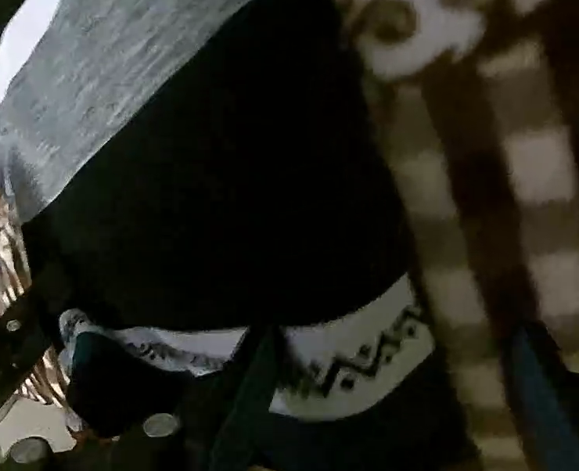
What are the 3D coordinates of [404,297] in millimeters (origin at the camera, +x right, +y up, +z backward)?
(27, -15, -113)

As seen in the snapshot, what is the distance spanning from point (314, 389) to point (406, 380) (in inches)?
0.93

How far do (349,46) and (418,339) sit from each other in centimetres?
7.2

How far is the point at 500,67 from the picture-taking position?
8.3cm

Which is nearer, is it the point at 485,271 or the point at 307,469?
the point at 485,271

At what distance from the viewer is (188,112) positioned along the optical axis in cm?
12.2

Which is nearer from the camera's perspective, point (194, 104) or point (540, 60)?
point (540, 60)

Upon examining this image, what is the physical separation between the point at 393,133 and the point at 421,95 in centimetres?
1.1

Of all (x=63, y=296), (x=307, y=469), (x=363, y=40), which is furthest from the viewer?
(x=63, y=296)

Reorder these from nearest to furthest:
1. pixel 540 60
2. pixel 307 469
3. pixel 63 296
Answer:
pixel 540 60
pixel 307 469
pixel 63 296

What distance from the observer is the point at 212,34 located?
11.5 cm

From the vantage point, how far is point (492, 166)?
9.1 cm

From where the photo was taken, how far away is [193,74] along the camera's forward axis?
0.389 feet

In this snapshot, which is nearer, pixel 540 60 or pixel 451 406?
pixel 540 60

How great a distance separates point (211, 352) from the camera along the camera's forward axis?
5.81 inches

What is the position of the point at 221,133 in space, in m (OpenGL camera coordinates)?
(-0.017, 0.025, -0.116)

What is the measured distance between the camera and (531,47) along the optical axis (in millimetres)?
77

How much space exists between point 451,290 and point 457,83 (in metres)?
0.05

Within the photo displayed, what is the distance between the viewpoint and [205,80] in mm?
117

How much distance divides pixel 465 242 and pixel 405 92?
0.04m

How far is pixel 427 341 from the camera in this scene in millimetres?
116

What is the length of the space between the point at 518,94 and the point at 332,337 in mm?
70

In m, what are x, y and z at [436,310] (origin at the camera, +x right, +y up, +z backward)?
(0.035, -0.018, -0.112)
